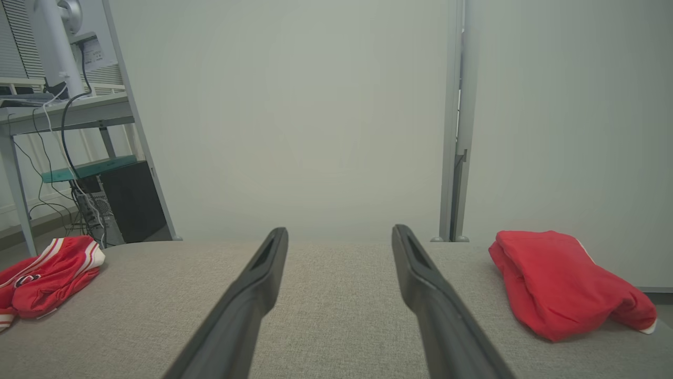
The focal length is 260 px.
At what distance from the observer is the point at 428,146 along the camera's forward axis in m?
0.702

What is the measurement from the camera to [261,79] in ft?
2.350

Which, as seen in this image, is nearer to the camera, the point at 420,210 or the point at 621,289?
the point at 621,289

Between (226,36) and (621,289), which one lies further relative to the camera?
(226,36)

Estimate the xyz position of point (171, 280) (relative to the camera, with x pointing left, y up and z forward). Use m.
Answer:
(0.271, -0.113, 0.421)

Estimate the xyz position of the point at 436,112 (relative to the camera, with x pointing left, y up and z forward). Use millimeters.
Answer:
(-257, 256, 670)

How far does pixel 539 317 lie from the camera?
269 millimetres

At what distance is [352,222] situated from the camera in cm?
81.9

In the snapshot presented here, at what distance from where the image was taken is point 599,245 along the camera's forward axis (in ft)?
2.307

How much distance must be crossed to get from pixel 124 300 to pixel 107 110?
2.954ft

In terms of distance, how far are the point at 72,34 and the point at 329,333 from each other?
1.393 m

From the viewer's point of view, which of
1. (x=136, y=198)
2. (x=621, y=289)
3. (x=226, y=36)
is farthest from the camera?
(x=136, y=198)

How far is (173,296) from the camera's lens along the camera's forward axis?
38.0 centimetres

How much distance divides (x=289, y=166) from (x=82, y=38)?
0.954 metres

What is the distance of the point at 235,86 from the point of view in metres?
0.736

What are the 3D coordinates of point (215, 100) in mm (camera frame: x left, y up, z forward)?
(358, 328, 760)

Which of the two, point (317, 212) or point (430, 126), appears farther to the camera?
point (317, 212)

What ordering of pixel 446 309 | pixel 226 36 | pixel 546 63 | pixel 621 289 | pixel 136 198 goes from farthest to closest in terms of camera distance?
pixel 136 198
pixel 226 36
pixel 546 63
pixel 621 289
pixel 446 309

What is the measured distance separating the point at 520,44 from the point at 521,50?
0.044ft

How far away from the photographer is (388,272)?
39.9 cm

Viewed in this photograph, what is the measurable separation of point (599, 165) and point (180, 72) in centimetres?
116.5

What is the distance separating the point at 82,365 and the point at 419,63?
31.97 inches

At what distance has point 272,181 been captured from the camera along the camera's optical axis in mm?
822
